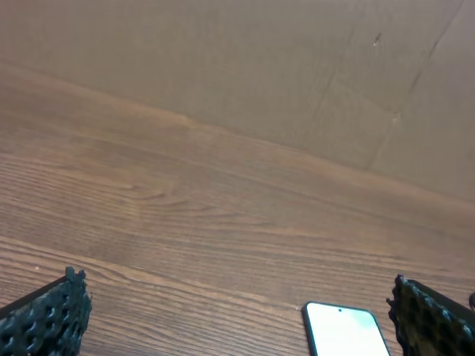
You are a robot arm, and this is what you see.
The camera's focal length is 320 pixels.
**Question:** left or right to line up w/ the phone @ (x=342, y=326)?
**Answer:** right

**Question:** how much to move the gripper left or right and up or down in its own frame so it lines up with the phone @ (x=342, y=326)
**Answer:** right 0.093 metres and down 0.183 metres

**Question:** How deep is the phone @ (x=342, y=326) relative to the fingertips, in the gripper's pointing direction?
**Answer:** 0.136 metres

